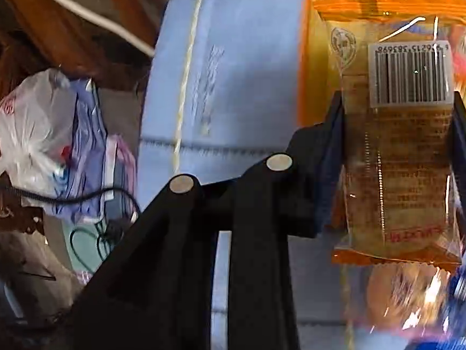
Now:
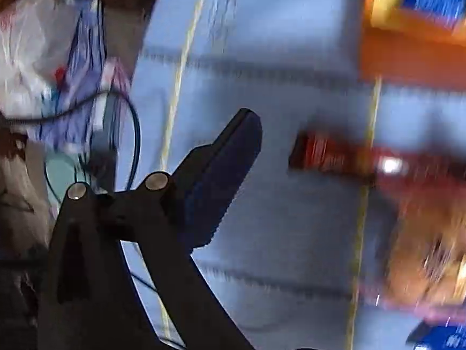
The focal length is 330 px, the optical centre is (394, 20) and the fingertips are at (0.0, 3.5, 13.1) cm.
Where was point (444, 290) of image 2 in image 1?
[416, 313]
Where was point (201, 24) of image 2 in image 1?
[186, 112]
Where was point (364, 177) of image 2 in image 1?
[341, 231]
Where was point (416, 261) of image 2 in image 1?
[386, 292]
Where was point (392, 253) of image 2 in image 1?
[368, 287]
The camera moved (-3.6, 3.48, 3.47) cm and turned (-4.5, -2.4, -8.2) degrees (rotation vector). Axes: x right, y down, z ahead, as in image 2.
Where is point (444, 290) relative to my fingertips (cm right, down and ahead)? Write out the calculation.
Same point in image 1: (416, 313)
Lens distortion: too large to triangulate
Depth ~ 14.3 cm
Right of the camera ~ 2.9 cm
Down from the camera ~ 15.8 cm
Offset = (right, down, depth) - fingertips = (2.9, 15.8, 14.3) - (0.0, 3.5, 13.1) = (2.9, 12.3, 1.2) cm
Would closing now pinch that exact spot? no
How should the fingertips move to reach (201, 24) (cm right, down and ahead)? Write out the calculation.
Same point in image 1: (186, 112)
Lens distortion: too large to triangulate
Depth ~ 23.0 cm
Right of the camera ~ -15.4 cm
Down from the camera ~ 0.4 cm
Offset = (right, down, depth) - fingertips = (-15.4, 0.4, 23.0) - (0.0, 3.5, 13.1) = (-15.4, -3.1, 9.9) cm
Would closing now pinch that exact spot? no
